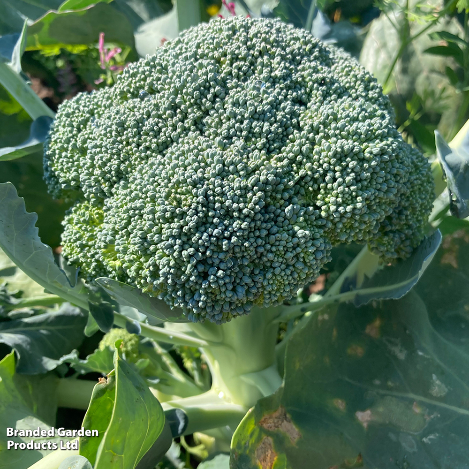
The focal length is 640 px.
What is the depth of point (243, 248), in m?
0.241
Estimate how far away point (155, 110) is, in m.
0.260
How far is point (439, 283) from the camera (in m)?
0.293
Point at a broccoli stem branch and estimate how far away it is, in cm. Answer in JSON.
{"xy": [240, 356], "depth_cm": 29.3}
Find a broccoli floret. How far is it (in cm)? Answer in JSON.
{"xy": [236, 169], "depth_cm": 24.4}
